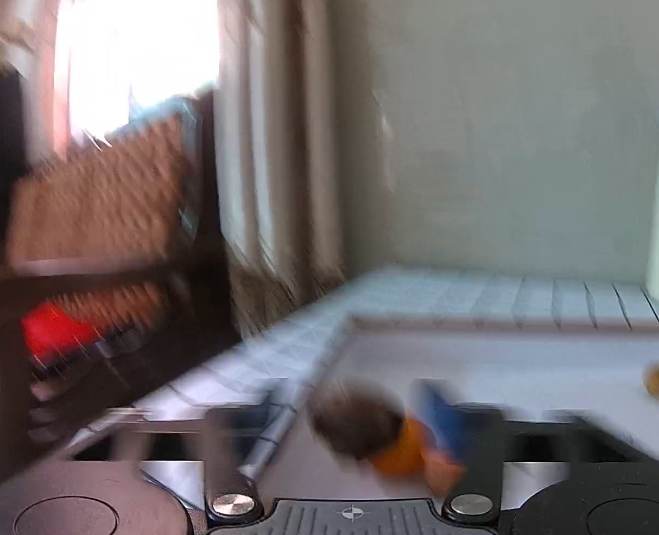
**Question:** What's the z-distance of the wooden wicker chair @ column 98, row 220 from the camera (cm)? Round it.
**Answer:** Somewhere near 92 centimeters.

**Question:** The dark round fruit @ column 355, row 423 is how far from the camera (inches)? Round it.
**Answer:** Looks like 5 inches.

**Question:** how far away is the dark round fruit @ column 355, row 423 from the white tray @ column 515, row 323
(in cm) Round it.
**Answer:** Best guess: 22 centimeters.

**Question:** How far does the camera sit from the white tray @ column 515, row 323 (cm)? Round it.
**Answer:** I'd estimate 30 centimeters.

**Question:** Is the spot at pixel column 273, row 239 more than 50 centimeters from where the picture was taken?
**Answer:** yep

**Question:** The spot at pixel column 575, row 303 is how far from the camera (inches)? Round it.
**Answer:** Roughly 18 inches from the viewpoint.

